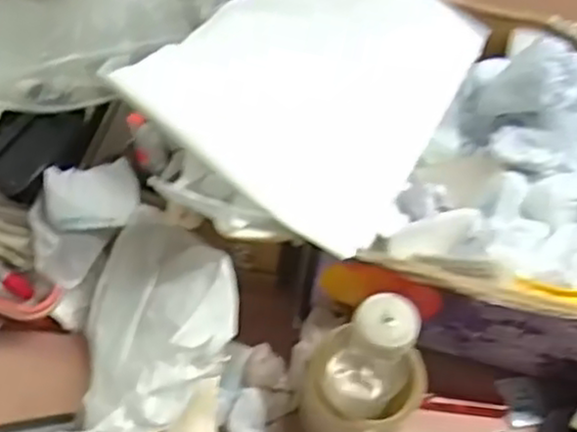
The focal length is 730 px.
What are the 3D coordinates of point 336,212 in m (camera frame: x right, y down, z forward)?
(0.037, -0.002, 0.565)

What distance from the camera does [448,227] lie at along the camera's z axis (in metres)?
0.662

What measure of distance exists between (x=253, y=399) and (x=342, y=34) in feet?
1.209

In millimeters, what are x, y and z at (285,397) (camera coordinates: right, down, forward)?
(-3, 157, 629)

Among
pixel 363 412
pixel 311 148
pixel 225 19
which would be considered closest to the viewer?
pixel 363 412

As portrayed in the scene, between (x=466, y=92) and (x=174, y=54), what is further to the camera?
(x=466, y=92)

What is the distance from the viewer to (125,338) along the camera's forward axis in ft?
1.887

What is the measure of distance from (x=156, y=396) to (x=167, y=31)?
346 millimetres

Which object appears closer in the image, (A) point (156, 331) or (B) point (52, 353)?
(A) point (156, 331)

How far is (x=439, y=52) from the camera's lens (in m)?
0.716

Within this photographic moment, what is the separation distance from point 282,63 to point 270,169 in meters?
0.142

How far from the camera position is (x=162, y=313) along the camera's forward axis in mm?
559

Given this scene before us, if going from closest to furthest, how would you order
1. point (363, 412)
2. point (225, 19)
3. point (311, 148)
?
point (363, 412)
point (311, 148)
point (225, 19)

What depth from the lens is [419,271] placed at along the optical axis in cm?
54.9

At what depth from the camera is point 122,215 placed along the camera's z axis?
23.50 inches

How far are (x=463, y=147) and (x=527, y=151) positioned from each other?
0.065 metres

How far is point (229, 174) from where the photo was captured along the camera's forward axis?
0.572 meters

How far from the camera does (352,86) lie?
2.166 feet

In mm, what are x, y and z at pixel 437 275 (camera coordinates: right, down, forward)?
(110, 44, 550)

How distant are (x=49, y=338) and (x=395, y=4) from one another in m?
0.465

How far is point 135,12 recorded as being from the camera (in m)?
0.654

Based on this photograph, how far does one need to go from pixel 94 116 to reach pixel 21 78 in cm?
7.7

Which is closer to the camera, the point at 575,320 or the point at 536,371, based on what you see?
the point at 575,320
